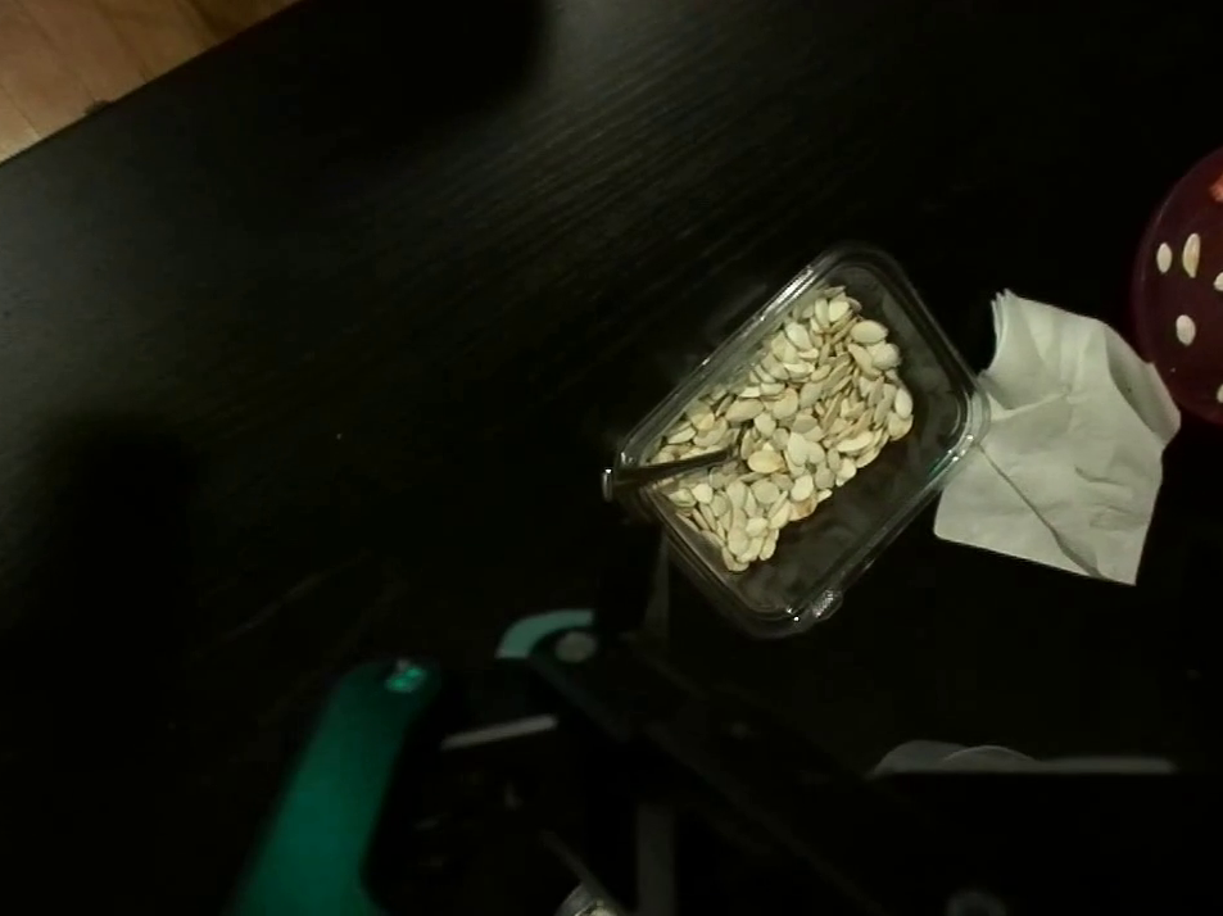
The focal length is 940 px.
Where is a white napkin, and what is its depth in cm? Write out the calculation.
Position in the image: (1052, 490)
Opposite edges: (1032, 559), (1098, 322)
Size in pixels = √((1098 − 1032)² + (559 − 322)²) = 246 px
True size ≈ 15.5 cm
Distance from the camera = focal length × true size / size in pixels = 940 × 15.5 / 246 = 59.2 cm
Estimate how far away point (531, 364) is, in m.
0.472
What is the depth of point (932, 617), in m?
0.586
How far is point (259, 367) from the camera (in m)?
0.430
